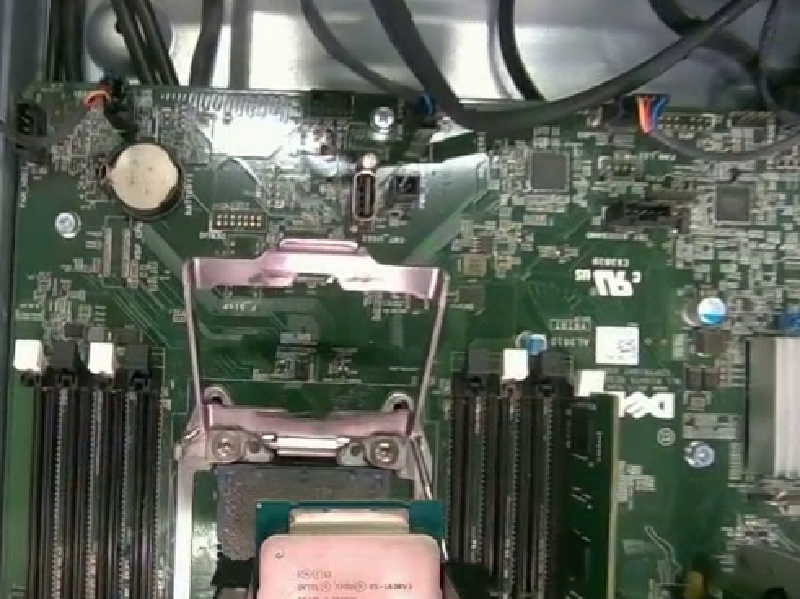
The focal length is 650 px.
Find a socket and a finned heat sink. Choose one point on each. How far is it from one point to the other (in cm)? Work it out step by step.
Socket: pixel (274, 485), depth ≈ 19.0 cm
Finned heat sink: pixel (791, 404), depth ≈ 18.6 cm
Difference in the image plane ≈ 15.3 cm
Depth difference = 19.0 − 18.6 = 0.4 cm
Total distance = √(difference in the image plane² + depth difference²) = √(15.3² + 0.4²) = 15.3 cm
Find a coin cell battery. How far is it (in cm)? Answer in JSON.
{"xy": [144, 179], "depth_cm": 19.1}
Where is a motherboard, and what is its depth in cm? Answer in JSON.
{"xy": [494, 266], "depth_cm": 19.8}
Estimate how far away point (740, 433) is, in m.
0.197
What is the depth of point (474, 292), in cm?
19.6
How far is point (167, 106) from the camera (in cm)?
19.8
